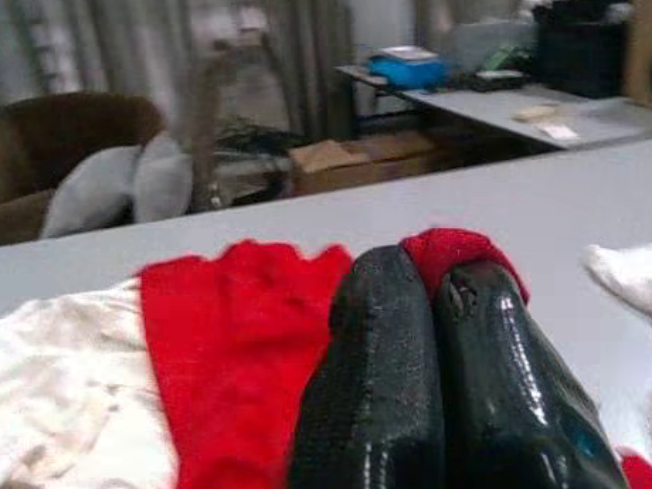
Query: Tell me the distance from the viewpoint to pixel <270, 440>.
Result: ~0.32 metres
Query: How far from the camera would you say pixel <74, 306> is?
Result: ~0.47 metres
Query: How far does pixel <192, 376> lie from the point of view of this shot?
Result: ~0.38 metres
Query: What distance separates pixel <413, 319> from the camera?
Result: ~0.07 metres
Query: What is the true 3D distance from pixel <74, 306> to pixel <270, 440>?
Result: ~0.23 metres
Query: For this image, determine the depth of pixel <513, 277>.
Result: ~0.08 metres
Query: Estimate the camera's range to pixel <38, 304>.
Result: ~0.48 metres
